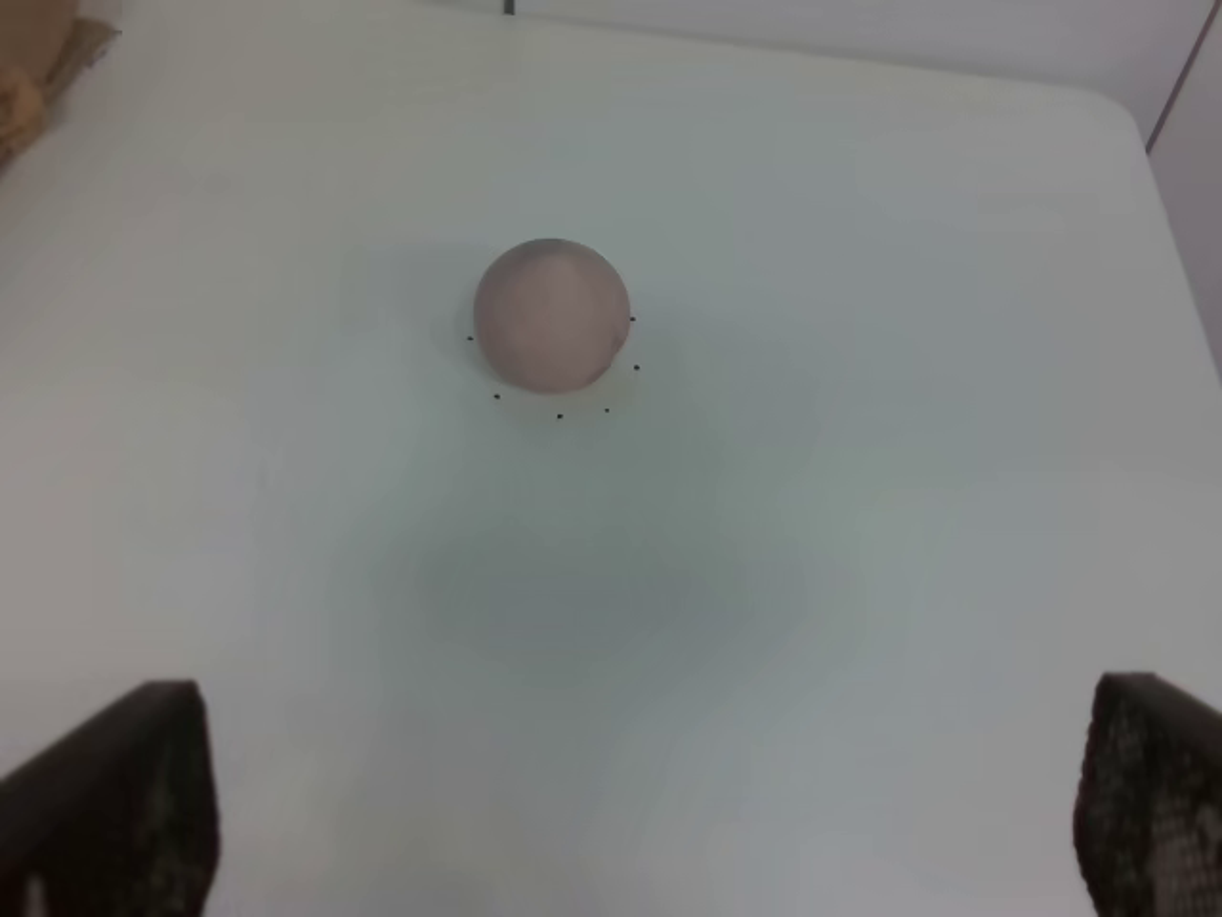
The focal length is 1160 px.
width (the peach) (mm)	65
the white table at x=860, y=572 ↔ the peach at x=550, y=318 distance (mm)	159
